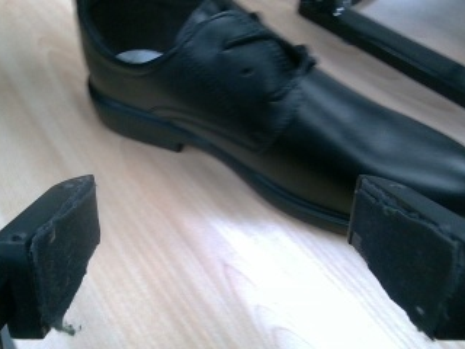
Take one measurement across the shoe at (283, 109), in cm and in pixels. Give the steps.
True size ≈ 8.7 cm
Edges: (249, 183), (309, 55)
Size in the image = √((309 − 249)² + (183 − 55)²) = 141 px
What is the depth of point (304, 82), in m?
0.17
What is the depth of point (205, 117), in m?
0.19
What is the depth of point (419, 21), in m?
0.31
